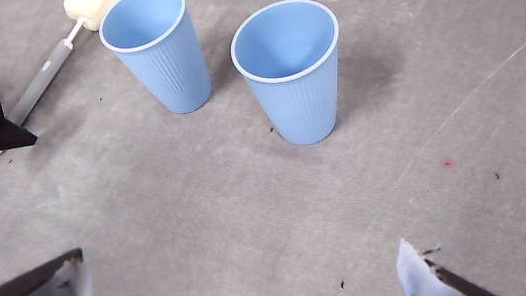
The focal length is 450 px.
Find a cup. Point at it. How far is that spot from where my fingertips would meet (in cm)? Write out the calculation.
Where the fingertips would meet: pixel (247, 262), depth ≈ 13.4 cm
Cup: pixel (146, 29), depth ≈ 45.1 cm
Forward = object depth - fingertip depth = 45.1 - 13.4 = 31.7 cm
Right of the fingertips ≈ -10.0 cm
Down from the fingertips ≈ -16.9 cm
Total distance = √(forward² + right² + down²) = √(31.7² + (-10.0)² + (-16.9)²) = 37.3 cm
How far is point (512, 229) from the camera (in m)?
0.34
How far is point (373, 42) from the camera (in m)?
0.46
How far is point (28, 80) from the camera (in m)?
0.58
